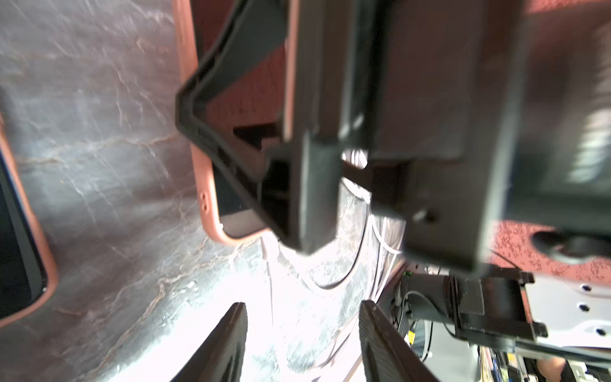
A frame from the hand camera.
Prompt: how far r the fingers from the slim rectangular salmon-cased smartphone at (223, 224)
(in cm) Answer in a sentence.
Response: Distance from the claw tips to the slim rectangular salmon-cased smartphone at (223, 224) is estimated at 5.0 centimeters.

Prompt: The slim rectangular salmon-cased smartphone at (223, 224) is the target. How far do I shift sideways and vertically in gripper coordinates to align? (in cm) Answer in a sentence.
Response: It's 3.5 centimeters to the left and 3.2 centimeters up in the gripper's frame.

